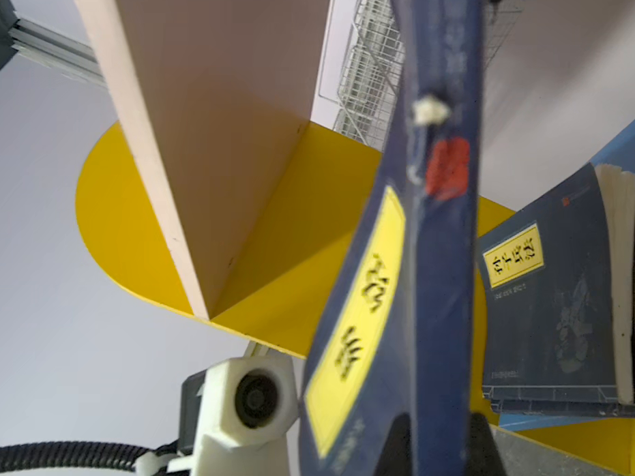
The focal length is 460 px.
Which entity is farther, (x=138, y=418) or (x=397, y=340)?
(x=138, y=418)

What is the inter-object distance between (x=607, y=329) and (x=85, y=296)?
2.309 ft

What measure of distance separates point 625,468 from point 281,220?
14.57 inches

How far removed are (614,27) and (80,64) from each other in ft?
2.687

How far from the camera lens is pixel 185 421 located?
194 mm

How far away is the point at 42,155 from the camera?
0.826 meters

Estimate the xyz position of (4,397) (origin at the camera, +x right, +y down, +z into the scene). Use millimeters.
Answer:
(-367, 176, 717)

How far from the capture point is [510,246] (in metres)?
0.349

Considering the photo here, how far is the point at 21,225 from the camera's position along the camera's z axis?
31.09 inches

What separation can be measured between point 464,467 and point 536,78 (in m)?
0.542

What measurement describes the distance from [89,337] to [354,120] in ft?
1.497

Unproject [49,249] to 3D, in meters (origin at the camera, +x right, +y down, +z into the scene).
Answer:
(-0.361, 0.006, 0.779)

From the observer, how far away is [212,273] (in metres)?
0.340

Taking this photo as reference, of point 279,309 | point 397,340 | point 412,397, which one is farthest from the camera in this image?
point 279,309

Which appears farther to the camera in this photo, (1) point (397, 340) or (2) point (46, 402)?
(2) point (46, 402)

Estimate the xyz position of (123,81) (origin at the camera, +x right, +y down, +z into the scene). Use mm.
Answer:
(-55, -45, 151)

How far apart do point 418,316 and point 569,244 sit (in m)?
0.258

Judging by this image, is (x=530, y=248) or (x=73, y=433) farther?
(x=73, y=433)

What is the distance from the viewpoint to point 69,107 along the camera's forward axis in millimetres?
857

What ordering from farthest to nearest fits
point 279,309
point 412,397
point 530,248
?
point 279,309 → point 530,248 → point 412,397

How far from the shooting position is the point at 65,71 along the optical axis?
0.876m

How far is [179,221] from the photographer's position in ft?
0.779

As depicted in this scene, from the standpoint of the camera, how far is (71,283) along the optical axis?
76.5 cm
